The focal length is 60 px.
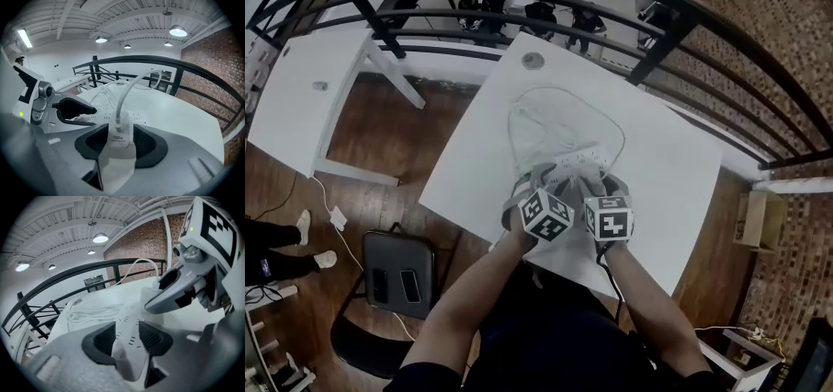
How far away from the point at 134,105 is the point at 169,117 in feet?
0.46

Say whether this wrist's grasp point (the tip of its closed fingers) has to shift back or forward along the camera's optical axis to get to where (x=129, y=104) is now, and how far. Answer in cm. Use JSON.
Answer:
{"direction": "forward", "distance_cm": 13.4}

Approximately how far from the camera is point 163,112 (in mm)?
188

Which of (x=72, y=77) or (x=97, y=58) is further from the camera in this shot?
(x=97, y=58)

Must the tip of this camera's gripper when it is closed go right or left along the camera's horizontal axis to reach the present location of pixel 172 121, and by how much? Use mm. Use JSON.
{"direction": "right", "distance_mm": 175}

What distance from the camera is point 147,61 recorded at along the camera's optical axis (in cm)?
49.1

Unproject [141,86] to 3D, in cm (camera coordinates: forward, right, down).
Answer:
(39.4, 13.5, -7.2)

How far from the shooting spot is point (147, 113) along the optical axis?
0.19 metres

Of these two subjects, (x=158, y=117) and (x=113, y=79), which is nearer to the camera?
(x=158, y=117)

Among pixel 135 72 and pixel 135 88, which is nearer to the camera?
pixel 135 88

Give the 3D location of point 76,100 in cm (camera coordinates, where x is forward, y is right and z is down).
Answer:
(11.7, -11.0, 0.9)

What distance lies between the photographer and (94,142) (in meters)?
0.06

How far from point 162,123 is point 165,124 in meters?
0.01

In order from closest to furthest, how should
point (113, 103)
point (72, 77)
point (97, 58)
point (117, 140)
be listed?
1. point (117, 140)
2. point (113, 103)
3. point (72, 77)
4. point (97, 58)

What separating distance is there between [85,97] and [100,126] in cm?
27.9

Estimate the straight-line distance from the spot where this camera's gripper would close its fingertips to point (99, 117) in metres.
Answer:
0.08

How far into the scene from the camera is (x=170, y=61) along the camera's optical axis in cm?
36.9

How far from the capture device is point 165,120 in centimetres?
16.0

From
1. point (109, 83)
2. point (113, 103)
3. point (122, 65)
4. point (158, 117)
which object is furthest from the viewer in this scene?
point (122, 65)

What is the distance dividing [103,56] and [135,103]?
4.99m

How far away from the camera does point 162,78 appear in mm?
4194

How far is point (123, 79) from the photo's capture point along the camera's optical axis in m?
5.12

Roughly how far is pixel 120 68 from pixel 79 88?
4.82 m

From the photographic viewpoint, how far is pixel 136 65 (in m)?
4.63

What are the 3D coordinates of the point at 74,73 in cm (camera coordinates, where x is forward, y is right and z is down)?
(183.9, -190.0, -94.2)

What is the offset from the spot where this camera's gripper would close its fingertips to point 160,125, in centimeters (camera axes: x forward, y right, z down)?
(3.9, 12.3, 3.5)

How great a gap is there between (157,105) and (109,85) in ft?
1.15
